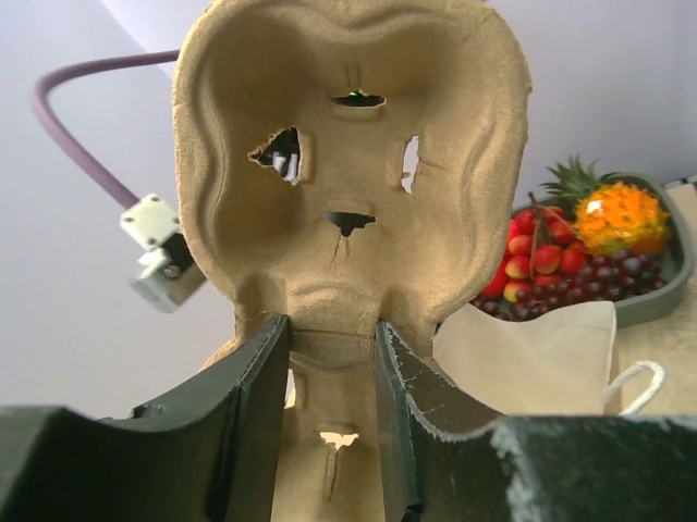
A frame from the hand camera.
Q: Can you tell if the point at (154, 140) is more than 2000 mm away from the camera? (yes/no)
A: No
Q: please estimate depth for the point at (81, 22)
In mm, please. Reply in plain English.
A: Around 669 mm.
Q: Not the pixel distance, the real one: how far is the point at (81, 22) from the point at (320, 314), in mm? Reply in plain English.
A: The distance is about 788 mm.
Q: How far apart are the point at (363, 397) and the point at (158, 346) in real space, point to point, in mm? Reply in plain English.
A: About 589 mm, straight-line.
Q: Say whether the point at (320, 314) is located less than 70 mm from the camera that shot this. (yes/no)
A: No
Q: What's the depth of the point at (158, 346) in this frame, in mm? Reply in plain English.
A: That's 655 mm.
